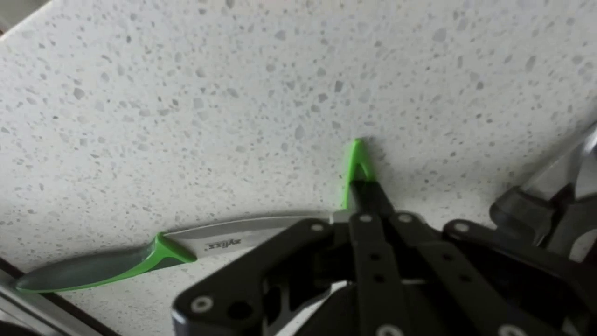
<question>Is the gap between the camera and the Zyliss kitchen knife @ (x=205, y=240) smaller than 30 centimeters?</question>
<answer>Yes</answer>
<question>How do the surface at (x=135, y=25) and the pale speckled worktop @ (x=186, y=116) compare, which is closer to the camera?</question>
<answer>surface at (x=135, y=25)</answer>
<question>What is the true 3D distance from the surface at (x=578, y=190) to the pale speckled worktop @ (x=186, y=116) in centimeters? Leave out the unit.</question>
<answer>18.2</answer>
<question>What's the z-distance of the surface at (x=578, y=190) from the camera in centimeters? Leave out the unit.</question>
<answer>15.8</answer>
<question>Estimate the distance between the camera and the surface at (x=442, y=35). I need it in centimeters. Leave out the unit.</question>
<answer>13.1</answer>
<question>Depth of the surface at (x=147, y=37) minus depth of the surface at (x=557, y=272) in centimeters? Leave out the unit.</question>
<answer>3.7</answer>
<question>Would you say the surface at (x=501, y=303) or the surface at (x=9, y=121) is farther from the camera?</question>
<answer>surface at (x=9, y=121)</answer>
